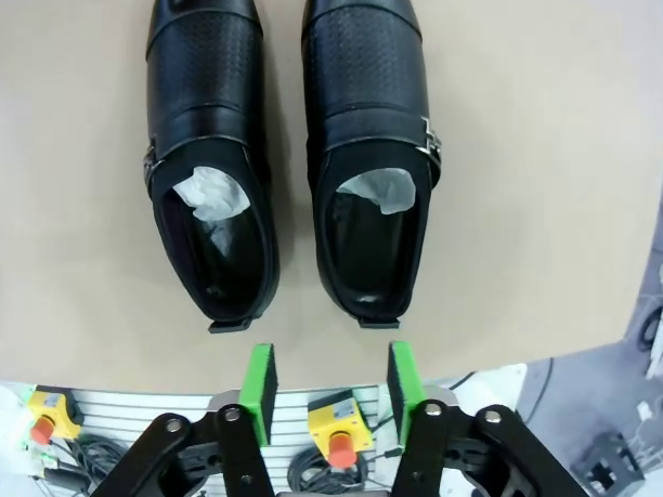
Question: checking depth order, pixel x=516, y=289 or pixel x=436, y=88 nearer the camera?
Answer: pixel x=436, y=88

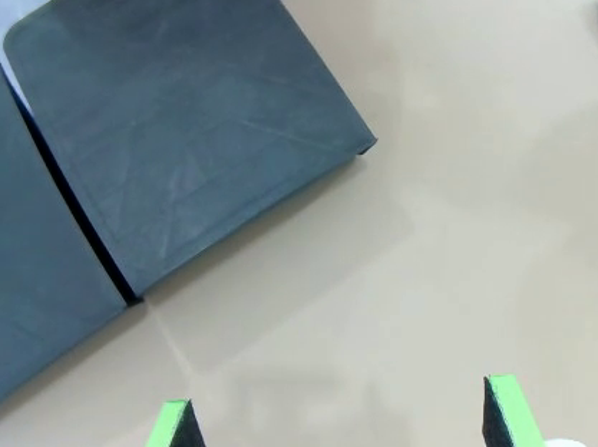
Question: checking depth order, pixel x=423, y=56 or pixel x=43, y=248 nearer the camera?
Answer: pixel x=43, y=248

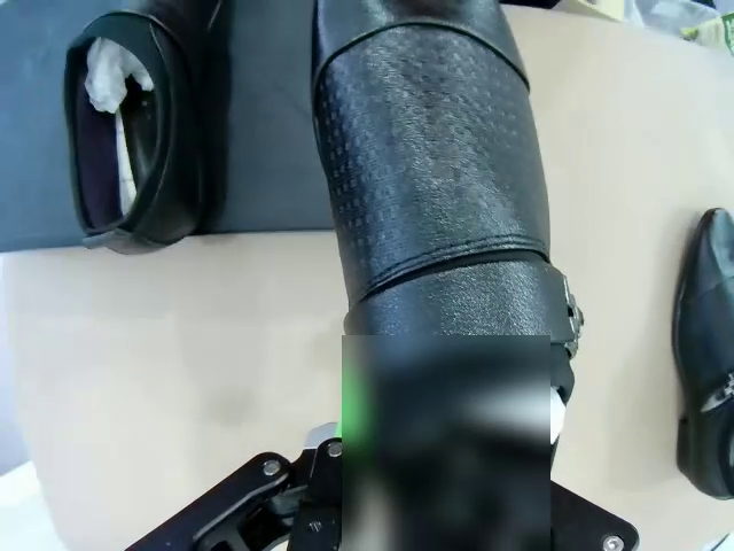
Question: checking depth order, pixel x=524, y=196 or pixel x=657, y=178 nearer the camera?
Answer: pixel x=524, y=196

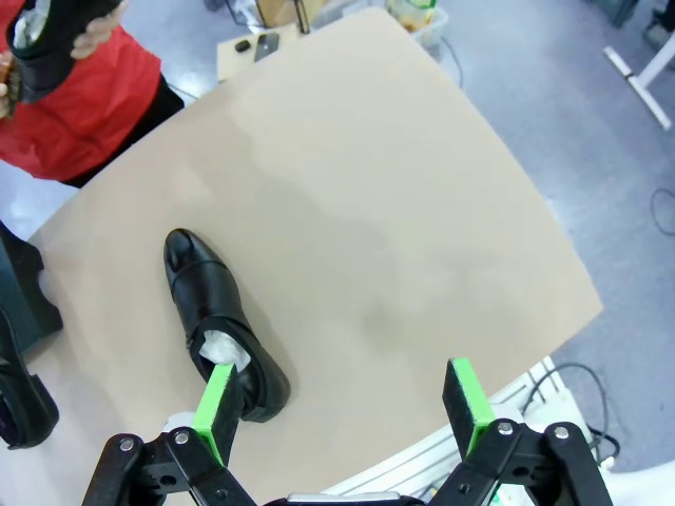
Question: checking depth order, pixel x=332, y=57 or pixel x=602, y=75 nearer the camera?
Answer: pixel x=332, y=57

